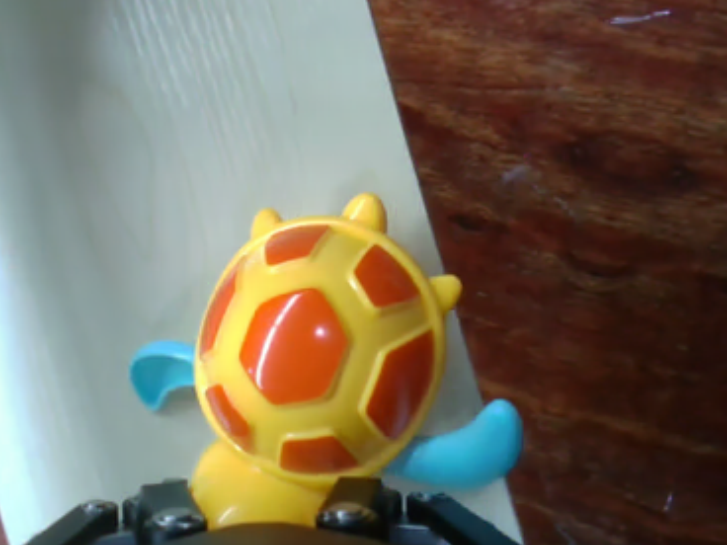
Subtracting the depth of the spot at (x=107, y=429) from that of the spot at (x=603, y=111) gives 216 mm.
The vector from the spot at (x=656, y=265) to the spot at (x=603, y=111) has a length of 90 mm.
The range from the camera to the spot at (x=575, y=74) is 504 mm.
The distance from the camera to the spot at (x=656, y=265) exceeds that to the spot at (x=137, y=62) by 239 mm.
